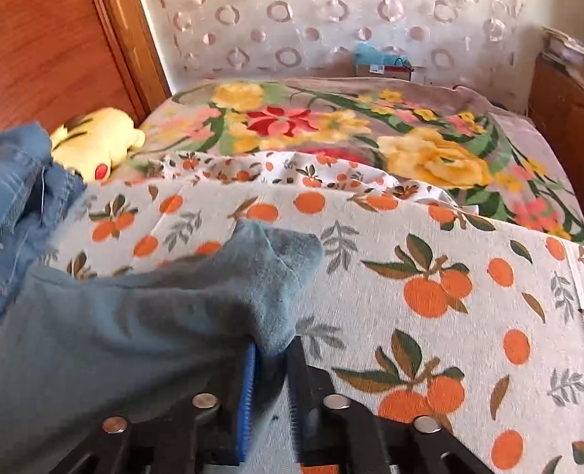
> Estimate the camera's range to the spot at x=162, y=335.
approx. 13.1 cm
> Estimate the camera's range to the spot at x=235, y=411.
approx. 7.1 cm
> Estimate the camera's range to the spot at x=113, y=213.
approx. 23.0 cm
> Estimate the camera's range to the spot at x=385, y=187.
approx. 58.2 cm
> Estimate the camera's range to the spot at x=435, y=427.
approx. 6.2 cm
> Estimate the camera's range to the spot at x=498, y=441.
approx. 9.2 cm
